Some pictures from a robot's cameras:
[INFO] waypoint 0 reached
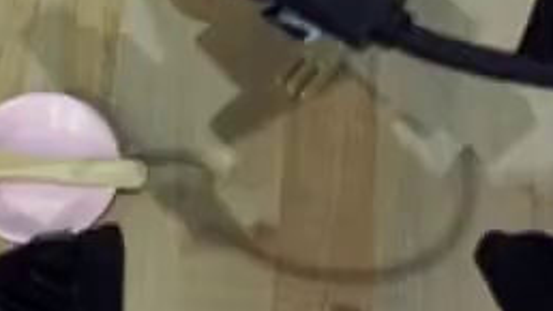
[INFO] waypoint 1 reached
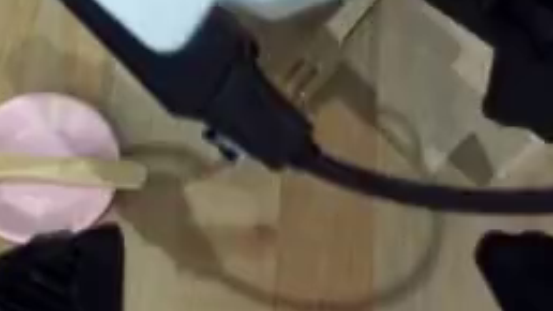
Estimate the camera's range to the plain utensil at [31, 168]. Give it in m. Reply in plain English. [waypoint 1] From the lens, the plain utensil at [31, 168] is about 0.364m away.
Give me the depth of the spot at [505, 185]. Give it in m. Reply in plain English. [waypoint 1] The z-distance from the camera to the spot at [505, 185] is 0.409m.
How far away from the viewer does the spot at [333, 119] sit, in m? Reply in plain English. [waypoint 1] Looking through the camera, the spot at [333, 119] is about 0.411m away.
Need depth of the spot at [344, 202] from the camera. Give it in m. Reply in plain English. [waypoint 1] The z-distance from the camera to the spot at [344, 202] is 0.393m.
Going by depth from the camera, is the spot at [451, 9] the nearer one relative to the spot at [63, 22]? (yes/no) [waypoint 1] yes
